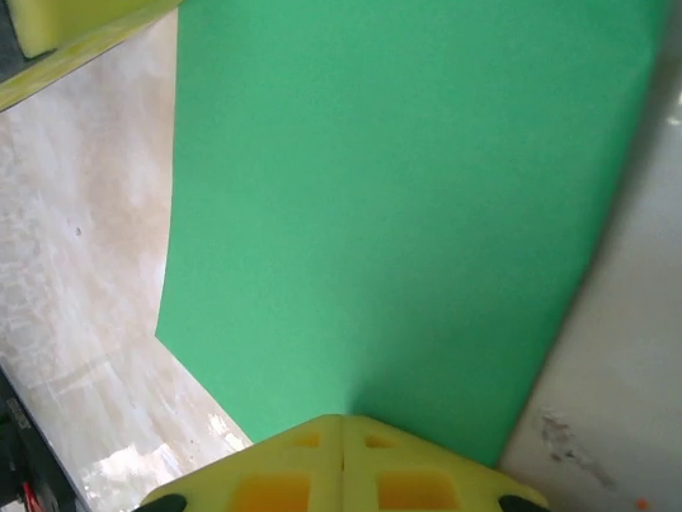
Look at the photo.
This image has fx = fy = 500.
How far does the camera sit from the point at 156,336? -> 14.9 cm
How far does the camera sit from the point at 114,430? -> 20.5 cm
How far does the camera sit from the point at 676,511? -> 5.5 cm
